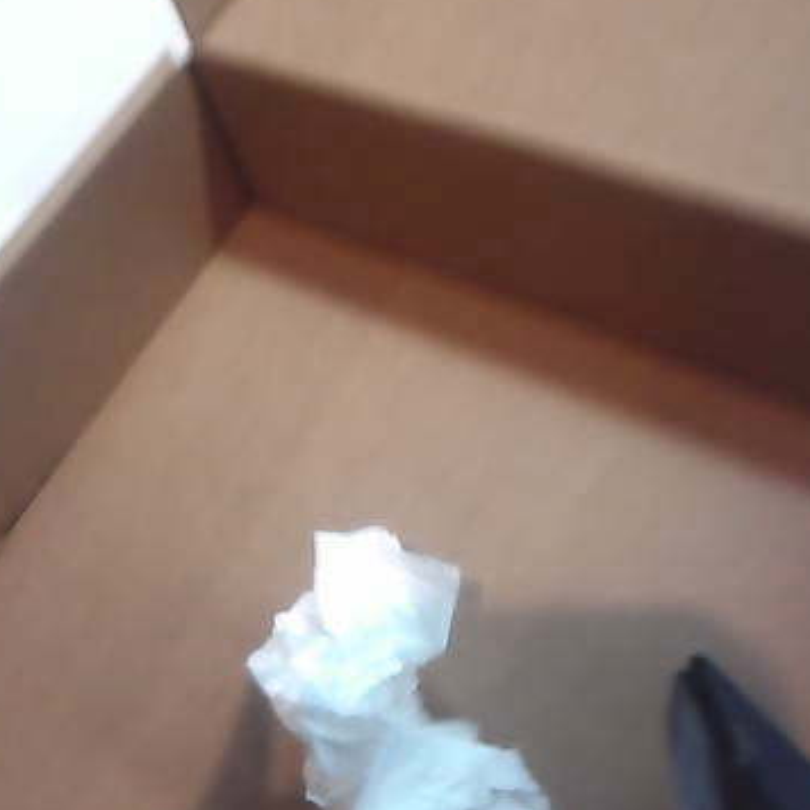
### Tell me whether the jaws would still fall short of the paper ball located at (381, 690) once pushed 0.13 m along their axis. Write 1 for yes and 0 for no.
0

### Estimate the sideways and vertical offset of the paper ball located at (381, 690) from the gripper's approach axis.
right: 0.008 m, down: 0.080 m

